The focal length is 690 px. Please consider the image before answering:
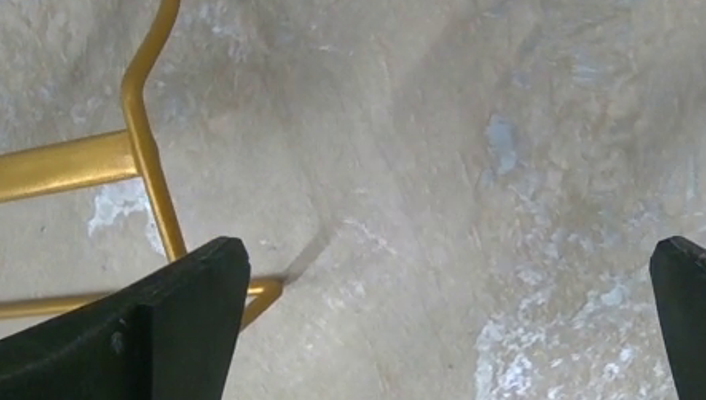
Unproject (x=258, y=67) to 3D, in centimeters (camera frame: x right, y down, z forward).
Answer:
(-2.7, -3.9, 20.8)

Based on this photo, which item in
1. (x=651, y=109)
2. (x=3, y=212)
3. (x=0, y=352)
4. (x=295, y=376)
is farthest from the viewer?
(x=3, y=212)

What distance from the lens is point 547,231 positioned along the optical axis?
0.189 m

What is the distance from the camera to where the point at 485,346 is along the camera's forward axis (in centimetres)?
20.5

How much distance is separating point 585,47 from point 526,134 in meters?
0.028

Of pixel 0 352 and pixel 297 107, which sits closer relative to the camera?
pixel 0 352

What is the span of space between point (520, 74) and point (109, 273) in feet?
0.502

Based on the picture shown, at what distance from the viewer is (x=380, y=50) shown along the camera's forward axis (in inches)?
7.62

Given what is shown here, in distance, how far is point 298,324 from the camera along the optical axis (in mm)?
226

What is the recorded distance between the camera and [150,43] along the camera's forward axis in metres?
0.215

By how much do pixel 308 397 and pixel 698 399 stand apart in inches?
5.52

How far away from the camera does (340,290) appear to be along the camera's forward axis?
0.217m

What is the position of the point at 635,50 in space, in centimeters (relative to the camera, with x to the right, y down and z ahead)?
(7.2, -3.9, 16.9)

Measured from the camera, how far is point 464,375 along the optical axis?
0.210 m

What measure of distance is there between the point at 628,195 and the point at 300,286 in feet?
0.340

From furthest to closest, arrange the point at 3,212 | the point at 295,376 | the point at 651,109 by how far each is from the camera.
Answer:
the point at 3,212 → the point at 295,376 → the point at 651,109

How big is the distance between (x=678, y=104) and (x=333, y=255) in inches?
4.28

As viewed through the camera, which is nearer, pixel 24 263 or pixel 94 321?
pixel 94 321

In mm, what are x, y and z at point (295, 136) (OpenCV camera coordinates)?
(-16, -19, 209)

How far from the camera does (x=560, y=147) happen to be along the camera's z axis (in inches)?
7.17

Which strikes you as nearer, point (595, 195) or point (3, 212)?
point (595, 195)

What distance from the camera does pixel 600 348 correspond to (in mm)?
192

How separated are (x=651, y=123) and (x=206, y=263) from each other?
11.6 cm
